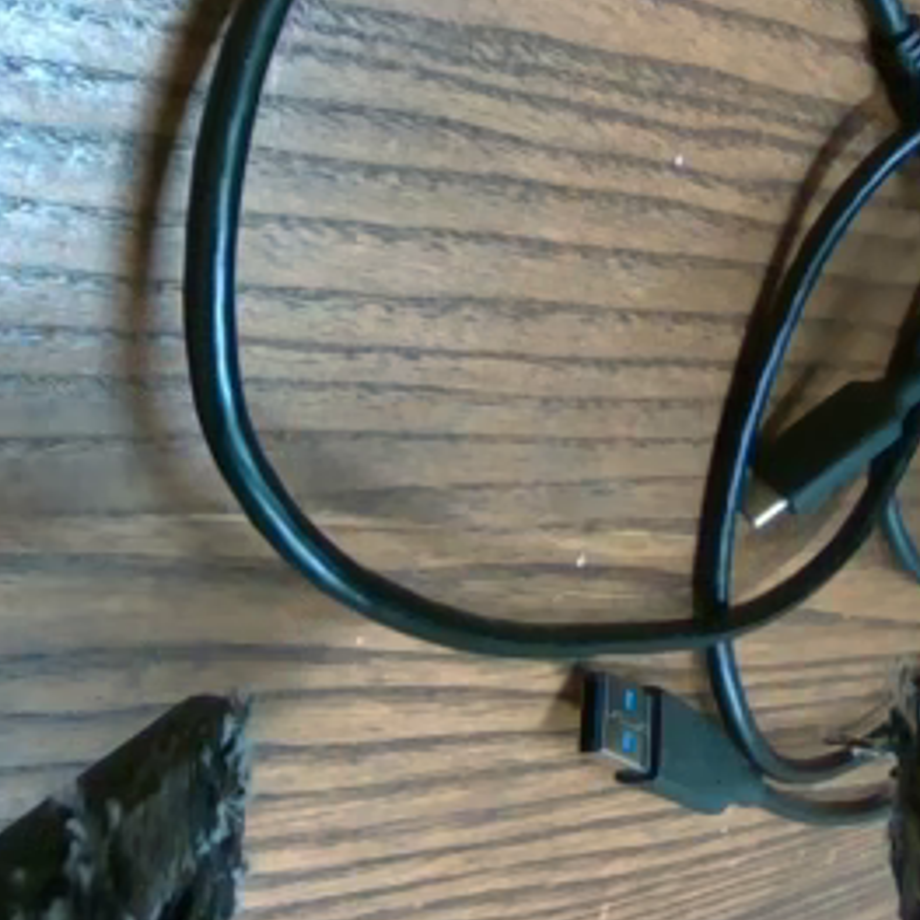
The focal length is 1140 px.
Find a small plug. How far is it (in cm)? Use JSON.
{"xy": [669, 750], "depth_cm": 18.0}
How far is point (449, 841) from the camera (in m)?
0.156
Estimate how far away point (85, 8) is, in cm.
10.3
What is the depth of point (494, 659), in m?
0.156
